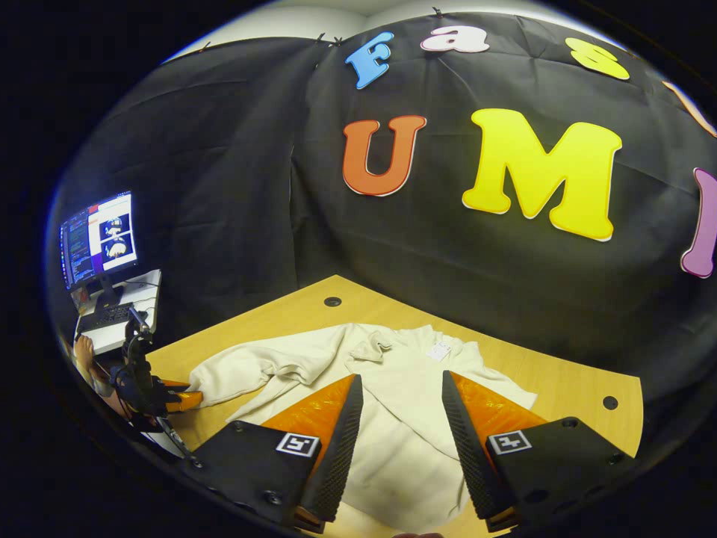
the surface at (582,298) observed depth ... 14.3 inches.
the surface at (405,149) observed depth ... 23.0 inches.
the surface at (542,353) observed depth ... 17.8 inches.
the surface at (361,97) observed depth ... 24.7 inches.
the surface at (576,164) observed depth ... 11.8 inches.
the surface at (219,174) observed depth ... 32.3 inches.
